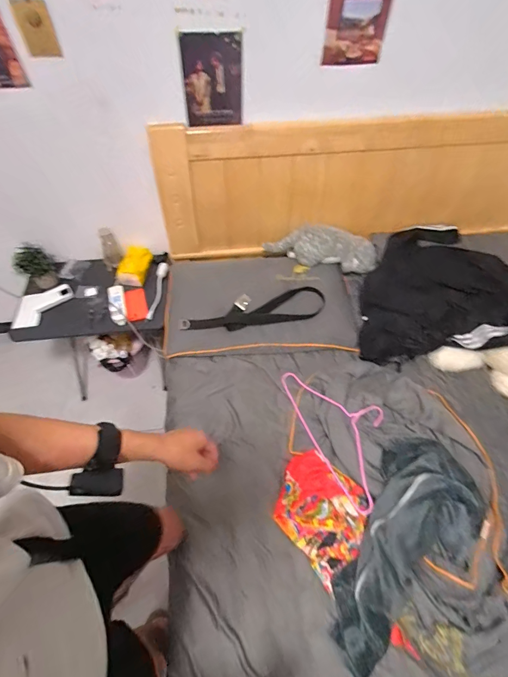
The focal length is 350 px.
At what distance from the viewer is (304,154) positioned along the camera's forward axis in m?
1.155

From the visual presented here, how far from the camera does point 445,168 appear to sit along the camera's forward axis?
1285mm

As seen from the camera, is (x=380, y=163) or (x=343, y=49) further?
(x=380, y=163)

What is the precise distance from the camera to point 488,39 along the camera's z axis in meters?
1.083

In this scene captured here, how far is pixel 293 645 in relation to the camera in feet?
2.728

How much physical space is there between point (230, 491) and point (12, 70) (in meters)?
1.349

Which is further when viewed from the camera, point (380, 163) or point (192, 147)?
point (380, 163)

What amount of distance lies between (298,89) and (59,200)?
1.102 m

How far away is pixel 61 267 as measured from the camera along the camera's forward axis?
144.9 cm

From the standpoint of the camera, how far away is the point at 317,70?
1.009 meters

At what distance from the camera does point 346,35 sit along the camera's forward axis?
941mm

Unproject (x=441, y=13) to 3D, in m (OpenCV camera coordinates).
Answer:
(0.579, -1.006, 1.014)

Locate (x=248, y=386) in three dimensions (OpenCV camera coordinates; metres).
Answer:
(-0.017, 0.150, 1.168)

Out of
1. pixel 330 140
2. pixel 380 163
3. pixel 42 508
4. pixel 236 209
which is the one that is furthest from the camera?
pixel 236 209

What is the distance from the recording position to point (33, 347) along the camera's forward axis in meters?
1.768

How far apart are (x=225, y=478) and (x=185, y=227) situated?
916mm

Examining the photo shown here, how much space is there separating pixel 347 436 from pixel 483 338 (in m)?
0.557

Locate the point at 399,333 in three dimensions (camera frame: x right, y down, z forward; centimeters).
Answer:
(53.5, -2.7, 129.7)

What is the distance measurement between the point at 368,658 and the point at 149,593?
3.936 feet

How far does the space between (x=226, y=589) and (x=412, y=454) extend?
584 mm

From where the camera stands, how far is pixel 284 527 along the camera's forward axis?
3.177ft

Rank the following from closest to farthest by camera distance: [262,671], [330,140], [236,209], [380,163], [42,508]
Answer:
[42,508], [262,671], [330,140], [380,163], [236,209]
